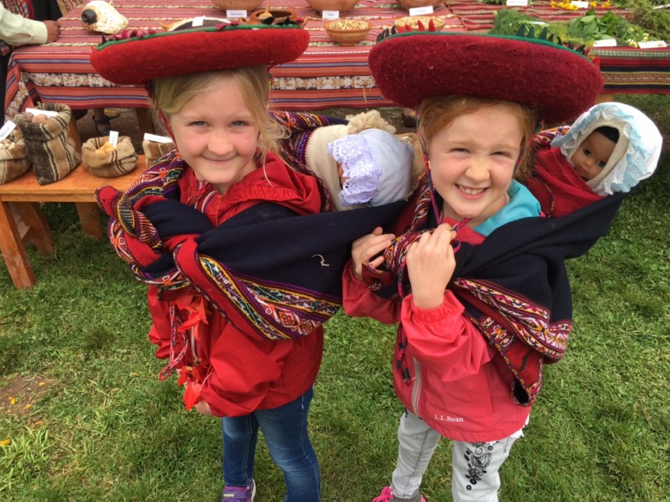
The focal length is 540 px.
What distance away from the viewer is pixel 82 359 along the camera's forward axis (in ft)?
9.26

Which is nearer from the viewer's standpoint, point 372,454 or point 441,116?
point 441,116

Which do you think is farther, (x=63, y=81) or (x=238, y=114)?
(x=63, y=81)

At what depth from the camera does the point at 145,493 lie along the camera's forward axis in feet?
7.21

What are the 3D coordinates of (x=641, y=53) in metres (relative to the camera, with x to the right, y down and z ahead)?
(1.87, -1.21, 3.34)

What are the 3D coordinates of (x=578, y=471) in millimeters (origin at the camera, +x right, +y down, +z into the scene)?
(1006, 912, 2244)

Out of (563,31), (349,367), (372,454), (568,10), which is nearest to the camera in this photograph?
(372,454)

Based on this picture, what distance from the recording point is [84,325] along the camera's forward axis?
2.99 m

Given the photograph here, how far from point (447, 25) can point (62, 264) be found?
3013mm

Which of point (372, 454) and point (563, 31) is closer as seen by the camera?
point (372, 454)

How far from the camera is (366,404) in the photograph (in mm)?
2549

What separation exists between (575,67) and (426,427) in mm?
1123

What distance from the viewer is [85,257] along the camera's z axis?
11.6ft

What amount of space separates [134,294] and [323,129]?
2164 mm

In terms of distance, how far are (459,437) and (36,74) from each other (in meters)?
3.37

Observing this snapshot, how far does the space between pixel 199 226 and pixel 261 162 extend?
9.1 inches

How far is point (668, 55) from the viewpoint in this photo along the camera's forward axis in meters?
3.34

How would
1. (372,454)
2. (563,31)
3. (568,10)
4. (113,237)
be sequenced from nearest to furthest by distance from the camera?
(113,237) < (372,454) < (563,31) < (568,10)

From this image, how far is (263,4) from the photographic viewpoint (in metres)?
4.25

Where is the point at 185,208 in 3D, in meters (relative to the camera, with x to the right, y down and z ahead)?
(-0.39, -0.11, 1.41)

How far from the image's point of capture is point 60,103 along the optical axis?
11.3ft

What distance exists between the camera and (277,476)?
2.22m

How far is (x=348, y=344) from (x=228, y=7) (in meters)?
2.60
